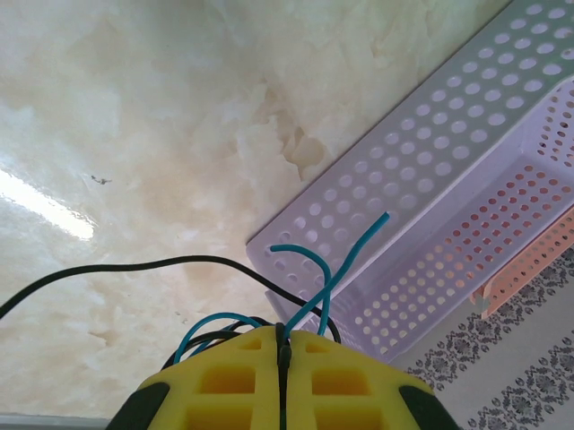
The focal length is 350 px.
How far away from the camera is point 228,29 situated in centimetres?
16.6

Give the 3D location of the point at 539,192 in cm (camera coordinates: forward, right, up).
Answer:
(39.6, 29.3, 2.9)

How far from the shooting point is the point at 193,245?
0.790ft

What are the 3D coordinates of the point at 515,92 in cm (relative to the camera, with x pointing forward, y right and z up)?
(21.3, 14.3, 7.7)

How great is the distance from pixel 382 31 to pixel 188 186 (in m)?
0.151

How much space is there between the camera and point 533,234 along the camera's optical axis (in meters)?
0.376

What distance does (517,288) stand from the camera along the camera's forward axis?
1.866 ft

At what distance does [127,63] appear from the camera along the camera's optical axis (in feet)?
0.500

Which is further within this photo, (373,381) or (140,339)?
(140,339)

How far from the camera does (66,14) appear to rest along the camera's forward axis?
0.132 m

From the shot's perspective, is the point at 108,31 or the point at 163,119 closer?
the point at 108,31

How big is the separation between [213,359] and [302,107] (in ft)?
0.578

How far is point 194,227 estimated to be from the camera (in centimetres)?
23.1

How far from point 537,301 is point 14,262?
2.834 ft

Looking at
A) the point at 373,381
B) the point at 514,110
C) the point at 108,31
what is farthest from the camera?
the point at 514,110

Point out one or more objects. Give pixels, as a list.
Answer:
- black wire (135, 267)
- blue-green wire (321, 262)

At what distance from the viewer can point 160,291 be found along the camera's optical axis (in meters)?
0.251

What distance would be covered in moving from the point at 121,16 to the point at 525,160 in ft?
1.487
